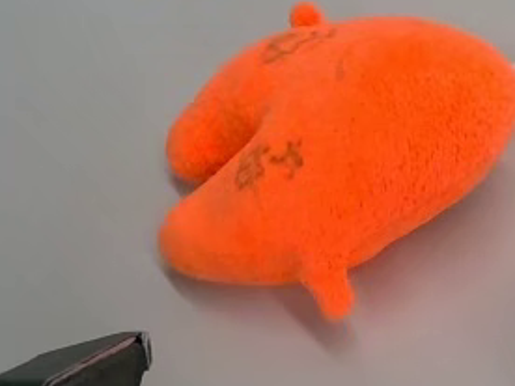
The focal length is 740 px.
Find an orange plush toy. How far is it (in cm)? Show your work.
Location: (338, 133)
Opposite edges: (197, 277), (447, 28)
Size in the image = sqrt((447 - 197)^2 + (277 - 28)^2) = 353 px
True size ≈ 10.3 cm
Depth = focal length * true size / size in the image = 740 * 10.3 / 353 = 21.6 cm
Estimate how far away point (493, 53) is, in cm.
20.8
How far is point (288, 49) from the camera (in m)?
0.222
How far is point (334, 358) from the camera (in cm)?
22.9
